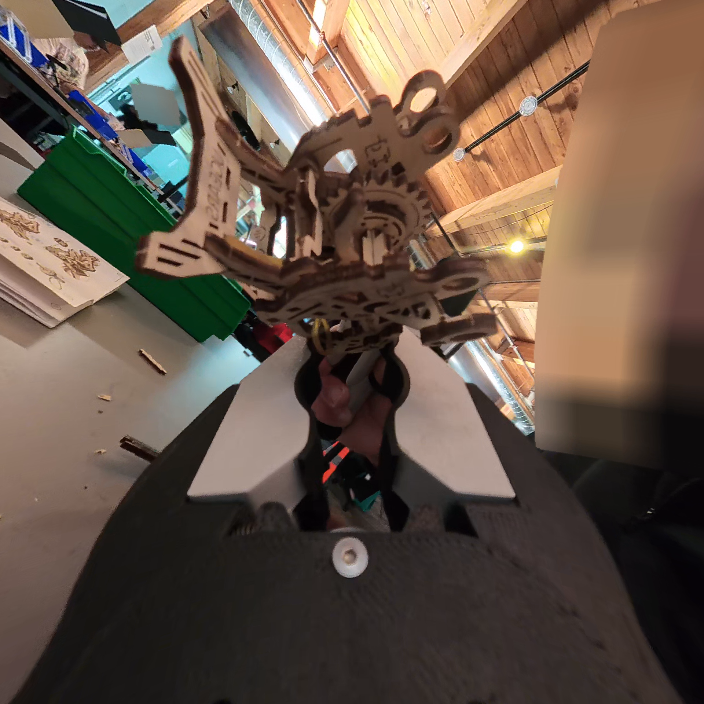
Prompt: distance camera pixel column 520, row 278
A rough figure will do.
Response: 4.0 metres.

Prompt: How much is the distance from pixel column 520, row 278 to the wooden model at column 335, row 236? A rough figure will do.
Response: 4.6 metres.

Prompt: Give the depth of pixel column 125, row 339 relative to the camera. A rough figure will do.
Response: 0.3 metres.

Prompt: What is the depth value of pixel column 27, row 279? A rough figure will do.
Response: 0.2 metres.

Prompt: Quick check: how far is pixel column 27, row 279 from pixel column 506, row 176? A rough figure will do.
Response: 3.8 metres.

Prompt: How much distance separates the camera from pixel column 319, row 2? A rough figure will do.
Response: 2.8 metres.

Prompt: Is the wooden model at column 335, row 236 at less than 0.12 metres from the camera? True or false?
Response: True.

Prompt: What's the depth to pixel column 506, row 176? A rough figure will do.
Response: 3.1 metres.

